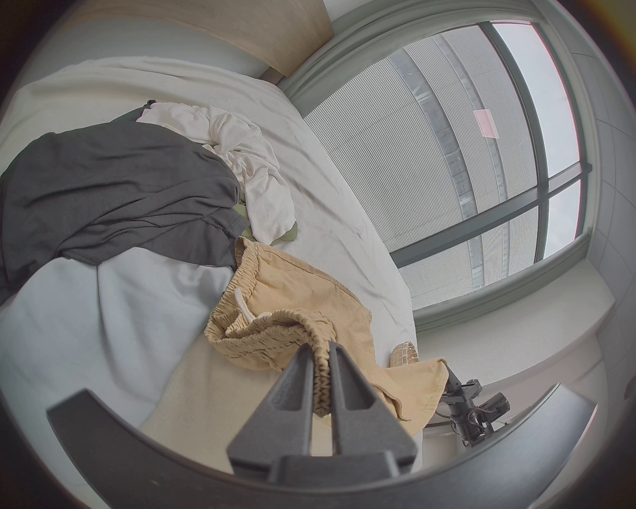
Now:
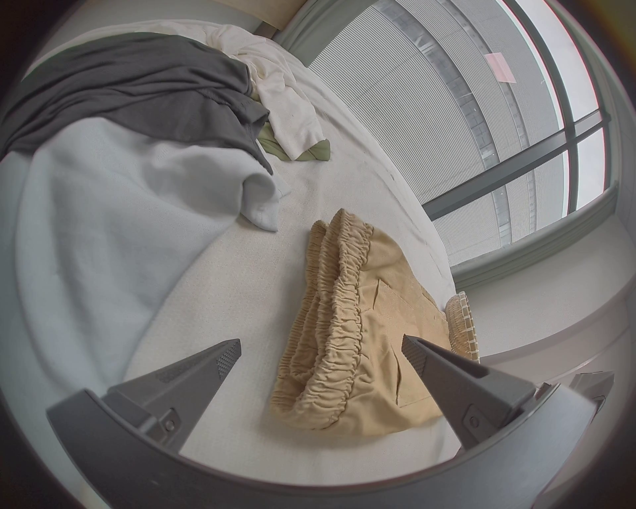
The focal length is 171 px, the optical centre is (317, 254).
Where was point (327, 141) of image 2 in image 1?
[295, 224]
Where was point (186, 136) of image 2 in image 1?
[197, 260]
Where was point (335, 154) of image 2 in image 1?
[302, 231]
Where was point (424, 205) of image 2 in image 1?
[397, 251]
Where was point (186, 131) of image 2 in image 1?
[197, 256]
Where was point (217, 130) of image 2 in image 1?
[215, 257]
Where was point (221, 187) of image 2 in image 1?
[217, 293]
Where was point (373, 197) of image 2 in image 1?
[329, 266]
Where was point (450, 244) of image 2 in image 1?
[416, 289]
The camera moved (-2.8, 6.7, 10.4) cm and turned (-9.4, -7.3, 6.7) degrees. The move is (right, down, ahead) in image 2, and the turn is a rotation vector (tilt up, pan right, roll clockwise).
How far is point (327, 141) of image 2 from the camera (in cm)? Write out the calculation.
Match in image 1: (295, 224)
Lens distortion: too large to triangulate
Estimated depth ≈ 24.8 cm
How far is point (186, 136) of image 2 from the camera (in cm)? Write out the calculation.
Match in image 1: (197, 260)
Lens distortion: too large to triangulate
Estimated depth ≈ 7.8 cm
